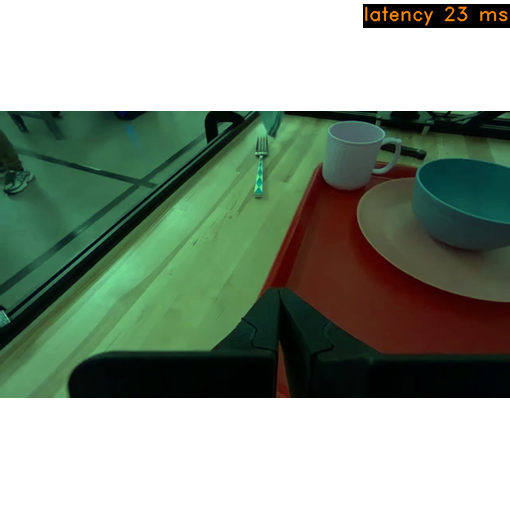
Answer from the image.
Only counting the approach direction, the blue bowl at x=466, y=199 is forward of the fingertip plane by 31 centimetres.
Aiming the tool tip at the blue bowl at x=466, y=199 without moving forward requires 32 centimetres right and 0 centimetres up.
